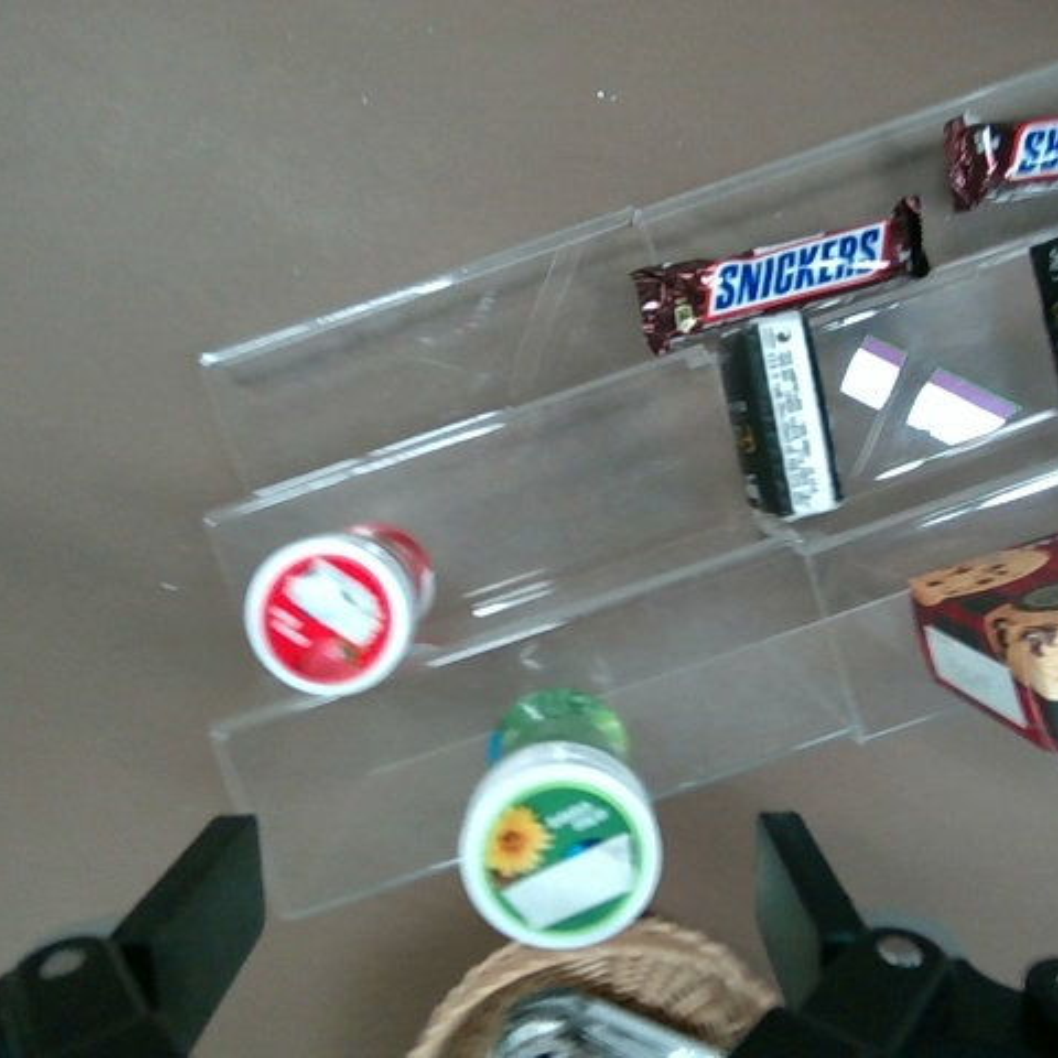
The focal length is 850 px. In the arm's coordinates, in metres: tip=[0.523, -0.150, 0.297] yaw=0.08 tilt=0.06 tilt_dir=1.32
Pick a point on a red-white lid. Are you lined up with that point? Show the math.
Red-white lid: pixel (331, 600)
Spot straight below the gripper: (532, 646)
Error right in the image: about -0.067 m
Error up in the image: about 0.021 m
Image right, in the arm's axes = (cos(yaw), sin(yaw)) = (cos(0.08), sin(0.08)) = (0.997, 0.080)
Image up, in the arm's axes = (-sin(yaw), cos(yaw)) = (-0.080, 0.997)
Move = error right * image right + error up * image up = -0.067 * (0.997, 0.080) + 0.021 * (-0.080, 0.997) = (-0.068, 0.016) m
Goal = tip + move = (0.523, -0.150) + (-0.068, 0.016) = (0.455, -0.134) m
Distance to move = sqrt((-0.068)^2 + 0.016^2) = 0.070 m
Lined up (within 0.02 m)? 0.070 >= 0.02, so no
